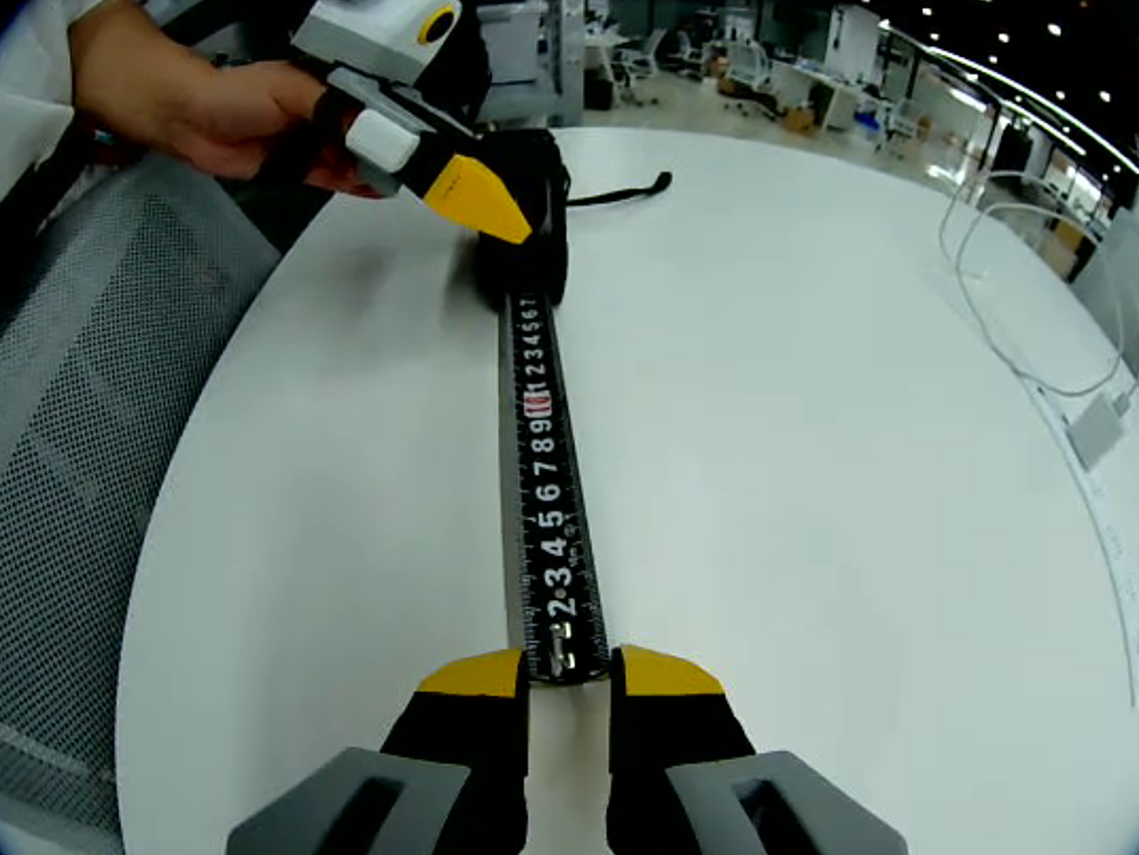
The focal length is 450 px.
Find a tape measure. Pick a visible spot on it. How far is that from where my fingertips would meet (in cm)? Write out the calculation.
Where the fingertips would meet: at (586, 628), depth ≈ 12.5 cm
Tape measure: at (558, 584), depth ≈ 12.4 cm
Forward = object depth - fingertip depth = 12.4 - 12.5 = -0.1 cm
Right of the fingertips ≈ -0.8 cm
Down from the fingertips ≈ -1.6 cm
Total distance = sqrt(forward^2 + right^2 + down^2) = sqrt((-0.1)^2 + (-0.8)^2 + (-1.6)^2) = 1.8 cm
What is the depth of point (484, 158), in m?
0.21
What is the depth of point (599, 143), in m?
0.42
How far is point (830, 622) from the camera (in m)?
0.13
